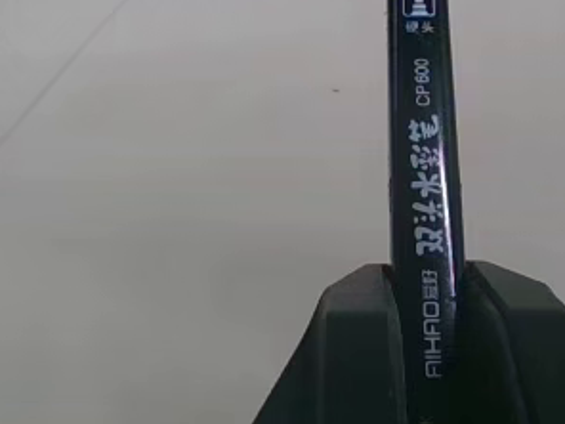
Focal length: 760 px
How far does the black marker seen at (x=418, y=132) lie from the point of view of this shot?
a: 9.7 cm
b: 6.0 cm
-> a: 9.7 cm
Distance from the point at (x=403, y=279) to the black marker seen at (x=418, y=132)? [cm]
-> 2.1 cm
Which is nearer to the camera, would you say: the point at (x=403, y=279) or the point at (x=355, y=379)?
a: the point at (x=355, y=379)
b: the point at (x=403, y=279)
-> a: the point at (x=355, y=379)
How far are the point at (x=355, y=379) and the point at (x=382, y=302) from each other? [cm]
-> 1.5 cm
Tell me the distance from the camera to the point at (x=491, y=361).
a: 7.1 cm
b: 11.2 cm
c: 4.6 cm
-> a: 7.1 cm
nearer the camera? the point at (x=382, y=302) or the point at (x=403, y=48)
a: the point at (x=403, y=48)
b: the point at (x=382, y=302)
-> b: the point at (x=382, y=302)
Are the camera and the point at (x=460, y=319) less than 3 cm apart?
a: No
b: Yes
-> a: No
